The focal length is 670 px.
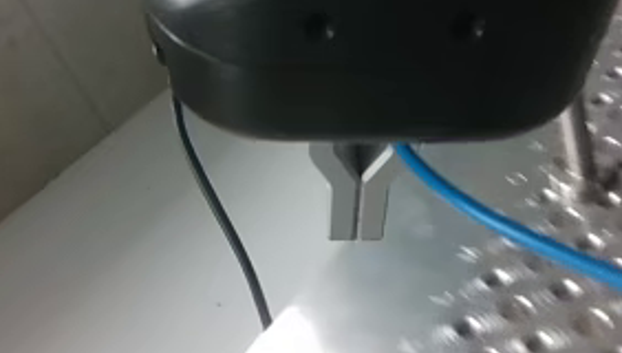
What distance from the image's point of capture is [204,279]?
1.522m

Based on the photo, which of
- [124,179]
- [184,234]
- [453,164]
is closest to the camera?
[453,164]

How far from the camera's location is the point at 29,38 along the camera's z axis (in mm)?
2445

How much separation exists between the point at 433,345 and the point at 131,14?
2814mm

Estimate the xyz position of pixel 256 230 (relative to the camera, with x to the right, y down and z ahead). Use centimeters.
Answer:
(-13.0, 13.0, 160.5)

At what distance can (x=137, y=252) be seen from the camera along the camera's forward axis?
1.744m

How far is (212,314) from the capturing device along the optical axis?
139.8cm

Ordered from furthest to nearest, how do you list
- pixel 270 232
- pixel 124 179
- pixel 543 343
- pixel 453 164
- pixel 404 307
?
1. pixel 124 179
2. pixel 270 232
3. pixel 453 164
4. pixel 404 307
5. pixel 543 343

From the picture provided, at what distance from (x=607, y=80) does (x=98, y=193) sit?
2.086 meters

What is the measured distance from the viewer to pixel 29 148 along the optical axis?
245.8 centimetres

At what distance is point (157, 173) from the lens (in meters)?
2.135

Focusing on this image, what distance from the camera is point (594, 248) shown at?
0.195 meters

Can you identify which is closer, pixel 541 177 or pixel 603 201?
pixel 603 201

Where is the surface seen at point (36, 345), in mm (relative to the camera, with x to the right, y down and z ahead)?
(-642, 395, 1559)

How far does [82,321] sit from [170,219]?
37.6 centimetres

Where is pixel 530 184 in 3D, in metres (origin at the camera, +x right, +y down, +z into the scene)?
(0.075, 0.003, 0.230)

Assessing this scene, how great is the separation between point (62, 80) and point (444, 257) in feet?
8.429

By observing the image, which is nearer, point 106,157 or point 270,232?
point 270,232

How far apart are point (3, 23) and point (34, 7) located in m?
0.139

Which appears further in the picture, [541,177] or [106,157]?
[106,157]

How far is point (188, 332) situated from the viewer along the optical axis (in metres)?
1.375

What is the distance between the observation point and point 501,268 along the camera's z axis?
0.661 ft

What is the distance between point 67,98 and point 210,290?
1.424 meters
